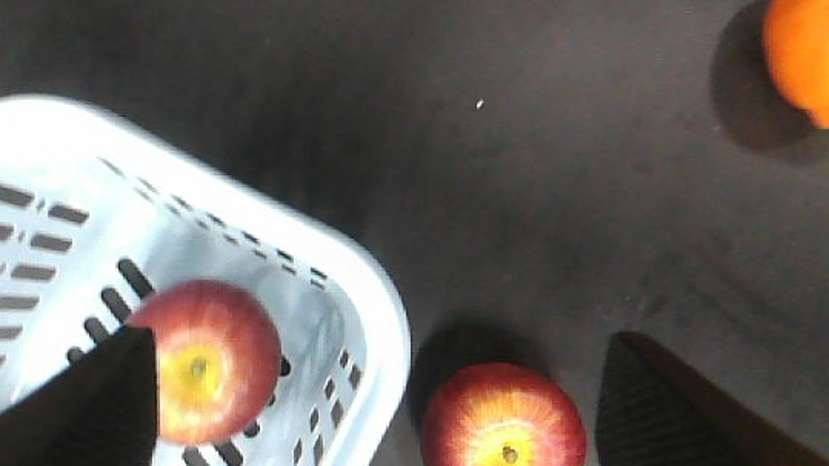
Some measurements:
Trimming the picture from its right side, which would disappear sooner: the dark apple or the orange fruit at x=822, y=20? the orange fruit
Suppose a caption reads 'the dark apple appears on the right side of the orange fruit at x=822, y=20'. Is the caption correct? no
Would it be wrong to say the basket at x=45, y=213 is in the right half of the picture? yes
